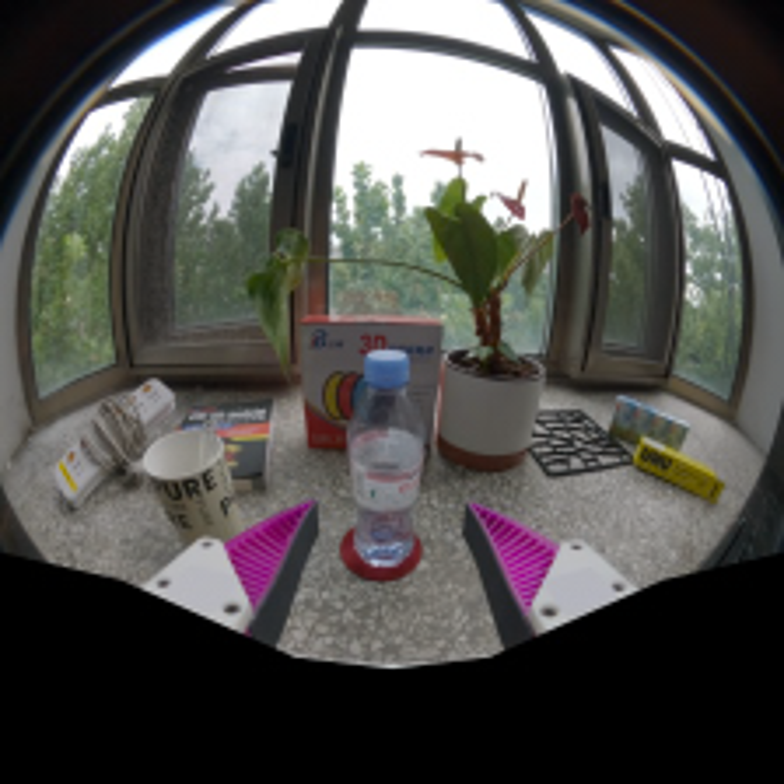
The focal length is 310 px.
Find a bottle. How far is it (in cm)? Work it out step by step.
Pixel: (386, 428)
Edges: (351, 458), (421, 458)
Size in pixels = 421 - 351 = 70 px
Real size ≈ 5.4 cm
Depth = focal length · real size / size in pixels = 310 · 5.4 / 70 = 23.9 cm
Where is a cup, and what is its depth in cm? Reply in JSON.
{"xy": [176, 456], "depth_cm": 24.4}
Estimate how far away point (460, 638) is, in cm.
19.9
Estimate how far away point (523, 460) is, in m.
0.48
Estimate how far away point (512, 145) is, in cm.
59.6
